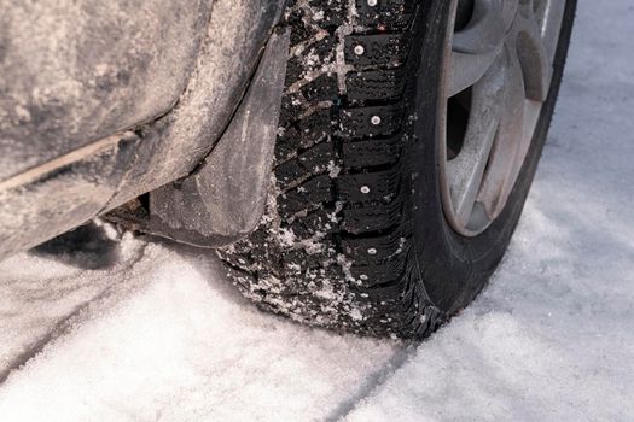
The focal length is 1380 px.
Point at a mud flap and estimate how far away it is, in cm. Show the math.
Location: (228, 168)
Opposite edges: (187, 242), (289, 33)
Apparent span = sqrt((289 - 187)^2 + (242 - 33)^2) = 233 px
Physical span ≈ 15.0 cm
Distance = focal length * physical span / apparent span = 1380 * 15.0 / 233 = 88.8 cm
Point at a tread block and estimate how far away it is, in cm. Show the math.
Location: (371, 121)
Opposite edges: (341, 125), (402, 117)
Apparent span = sqrt((402 - 341)^2 + (125 - 117)^2) = 62 px
Physical span ≈ 4.1 cm
Distance = focal length * physical span / apparent span = 1380 * 4.1 / 62 = 91.3 cm
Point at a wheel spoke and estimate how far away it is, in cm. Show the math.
Location: (505, 140)
Opposite edges: (492, 218), (512, 47)
Apparent span = sqrt((512 - 492)^2 + (218 - 47)^2) = 172 px
Physical span ≈ 14.6 cm
Distance = focal length * physical span / apparent span = 1380 * 14.6 / 172 = 117.1 cm
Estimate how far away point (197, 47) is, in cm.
78.8
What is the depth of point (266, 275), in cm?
102.1
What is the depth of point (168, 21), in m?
0.760
